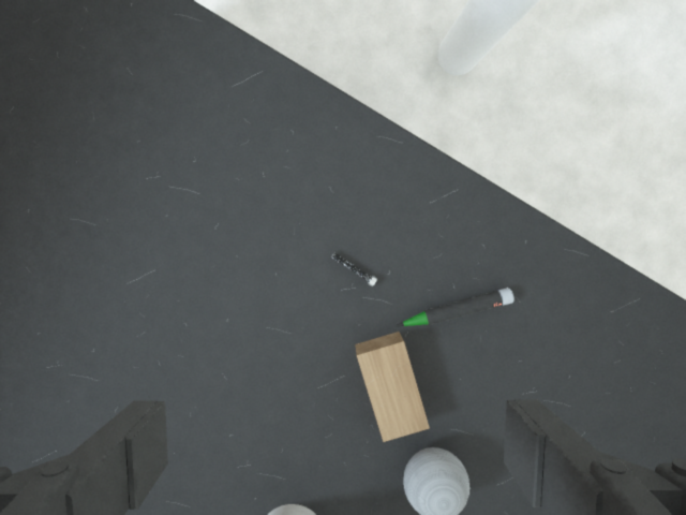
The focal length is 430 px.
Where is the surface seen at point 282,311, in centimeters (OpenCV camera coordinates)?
(-5.4, 4.9, 38.9)

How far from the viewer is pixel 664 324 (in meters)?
0.396

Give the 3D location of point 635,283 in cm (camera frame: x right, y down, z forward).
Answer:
(26.4, 2.4, 39.1)

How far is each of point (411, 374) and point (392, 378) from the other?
0.016m

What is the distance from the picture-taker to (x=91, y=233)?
1.241 feet

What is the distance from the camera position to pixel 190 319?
389 millimetres

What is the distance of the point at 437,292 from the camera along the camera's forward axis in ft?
1.277

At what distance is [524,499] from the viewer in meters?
0.415

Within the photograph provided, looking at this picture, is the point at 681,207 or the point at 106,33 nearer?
the point at 106,33

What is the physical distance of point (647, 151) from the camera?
99.2 centimetres

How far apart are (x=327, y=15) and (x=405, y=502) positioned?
93.5 centimetres

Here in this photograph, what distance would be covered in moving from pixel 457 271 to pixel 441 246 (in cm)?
2.8

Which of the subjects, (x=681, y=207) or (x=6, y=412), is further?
(x=681, y=207)

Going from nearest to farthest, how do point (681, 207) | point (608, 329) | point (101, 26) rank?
1. point (101, 26)
2. point (608, 329)
3. point (681, 207)

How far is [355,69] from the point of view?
3.153 feet

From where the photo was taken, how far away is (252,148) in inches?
14.63

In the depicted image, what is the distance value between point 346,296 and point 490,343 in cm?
13.9
